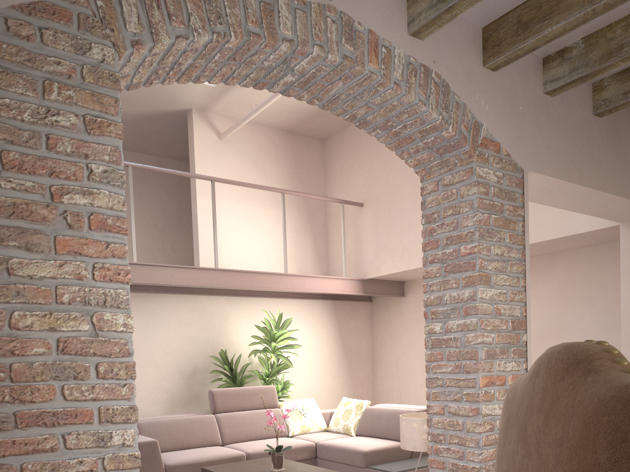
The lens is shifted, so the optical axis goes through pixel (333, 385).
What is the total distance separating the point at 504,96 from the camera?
2999 mm

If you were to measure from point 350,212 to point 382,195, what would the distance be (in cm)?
65

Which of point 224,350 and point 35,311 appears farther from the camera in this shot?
point 224,350

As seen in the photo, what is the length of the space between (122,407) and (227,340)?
509 cm

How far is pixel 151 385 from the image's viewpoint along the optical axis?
6.31 meters

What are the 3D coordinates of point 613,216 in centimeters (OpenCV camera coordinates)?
(214, -129, 427)

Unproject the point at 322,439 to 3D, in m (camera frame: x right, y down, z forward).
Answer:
(-0.12, 0.56, 5.80)

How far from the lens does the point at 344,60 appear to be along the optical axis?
7.76 feet

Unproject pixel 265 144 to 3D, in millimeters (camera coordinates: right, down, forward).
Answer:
(-887, -3124, 7230)

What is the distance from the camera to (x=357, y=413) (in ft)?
19.9

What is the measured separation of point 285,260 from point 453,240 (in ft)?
12.3

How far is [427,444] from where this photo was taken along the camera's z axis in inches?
134

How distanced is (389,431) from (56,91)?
4316 mm

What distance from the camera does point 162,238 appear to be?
8189 millimetres

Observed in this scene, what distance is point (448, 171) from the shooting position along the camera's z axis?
302 centimetres

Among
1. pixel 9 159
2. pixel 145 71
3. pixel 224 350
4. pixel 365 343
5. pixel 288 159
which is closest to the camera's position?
pixel 9 159

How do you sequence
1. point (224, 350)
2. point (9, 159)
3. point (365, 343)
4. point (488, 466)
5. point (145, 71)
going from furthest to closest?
point (365, 343) > point (224, 350) > point (488, 466) > point (145, 71) > point (9, 159)

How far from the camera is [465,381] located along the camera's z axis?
300cm

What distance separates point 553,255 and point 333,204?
3.16 meters

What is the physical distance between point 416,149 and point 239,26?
1.21 meters

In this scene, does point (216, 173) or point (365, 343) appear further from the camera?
point (365, 343)

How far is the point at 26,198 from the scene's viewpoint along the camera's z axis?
65.9 inches
